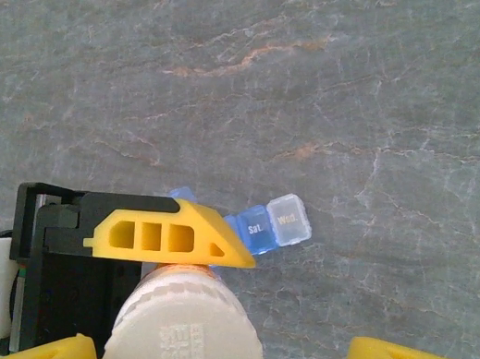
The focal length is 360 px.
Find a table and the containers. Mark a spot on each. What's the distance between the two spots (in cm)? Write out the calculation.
Table: pixel (337, 92), depth ≈ 31.7 cm
Containers: pixel (264, 228), depth ≈ 30.8 cm
Gap in the image plane ≈ 13.6 cm
Depth gap = 31.7 - 30.8 = 0.9 cm
Straight-line distance = sqrt(gap in the image plane^2 + depth gap^2) = sqrt(13.6^2 + 0.9^2) = 13.6 cm
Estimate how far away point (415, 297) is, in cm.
27.7
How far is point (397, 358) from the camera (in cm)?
7.8
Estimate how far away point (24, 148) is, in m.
0.483
